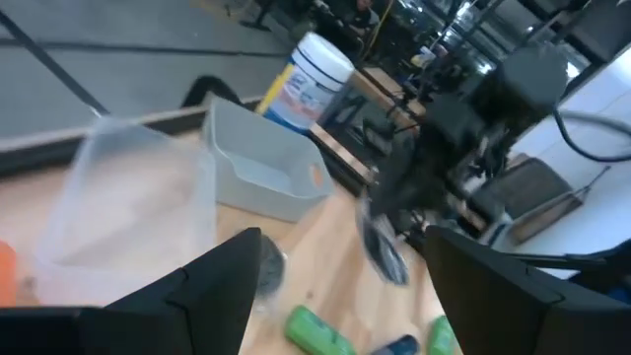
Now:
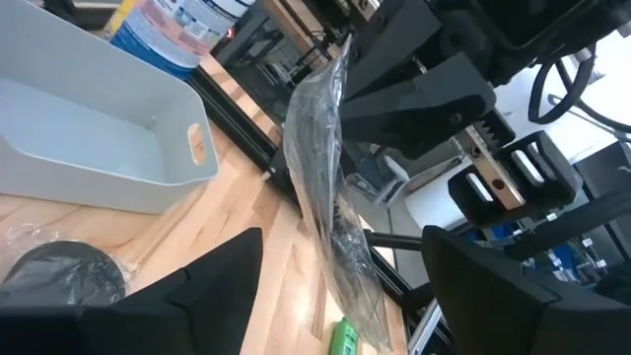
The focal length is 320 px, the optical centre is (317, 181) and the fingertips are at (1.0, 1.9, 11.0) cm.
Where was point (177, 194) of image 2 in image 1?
[306, 207]
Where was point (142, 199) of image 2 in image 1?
[286, 209]
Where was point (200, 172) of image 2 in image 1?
[319, 191]
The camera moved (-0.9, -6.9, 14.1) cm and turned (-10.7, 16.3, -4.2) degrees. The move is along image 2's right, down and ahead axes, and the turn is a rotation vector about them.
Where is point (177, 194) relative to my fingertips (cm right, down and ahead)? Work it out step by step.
Match in image 1: (306, 207)
Lens distortion: small
Without the rotation = (306, 207) rotated by (10.7, -16.3, 4.2) degrees = (211, 142)
Shift in y = 142 - 194 = -52 px
Pixels from centre = 142 - 181 = -39 px
Depth = (focal length * move down - pixels from centre * move ahead) / shift = (320 * (-6.9) - (-39) * 14.1) / (-52) = (-2208 - (-549.9)) / (-52) = -1658.1 / (-52) = 31.9 cm
Right of the camera = (x - centre x) * depth / focal length = (177 - 317) * 31.9 / 320 = -14.0 cm
Down from the camera = (y - centre y) * depth / focal length = (194 - 181) * 31.9 / 320 = 1.3 cm
Offset = (right, down, depth) - fingertips = (-14.0, 1.3, 31.9) - (1.0, 1.9, 11.0) = (-15.0, -0.6, 20.9) cm
Is that point where the fingertips would close? no
